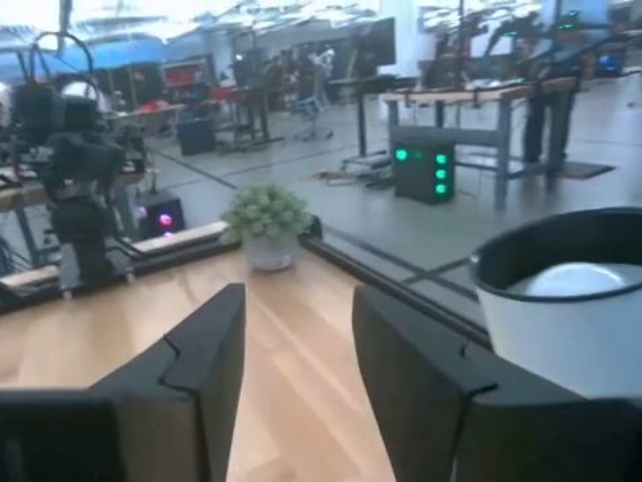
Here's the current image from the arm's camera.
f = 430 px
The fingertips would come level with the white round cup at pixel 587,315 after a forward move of 89 mm.
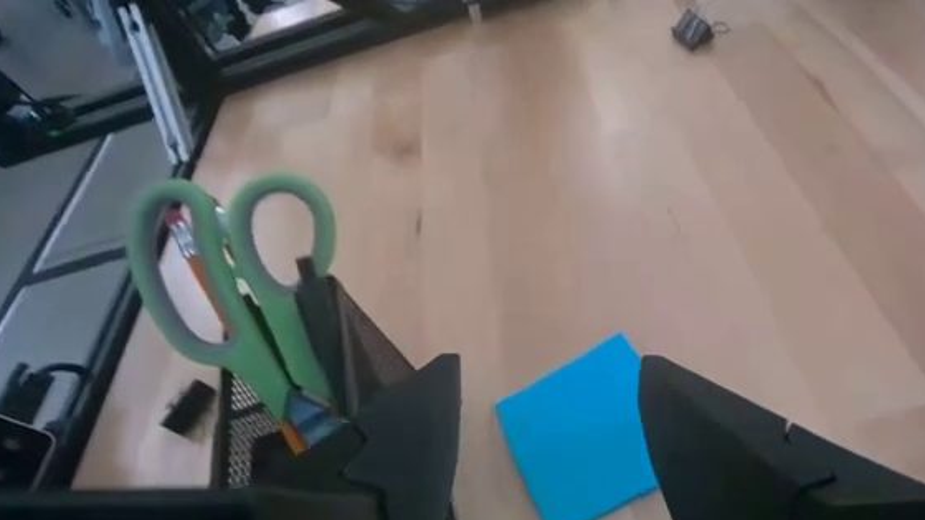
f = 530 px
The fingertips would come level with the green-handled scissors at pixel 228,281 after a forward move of 99 mm.
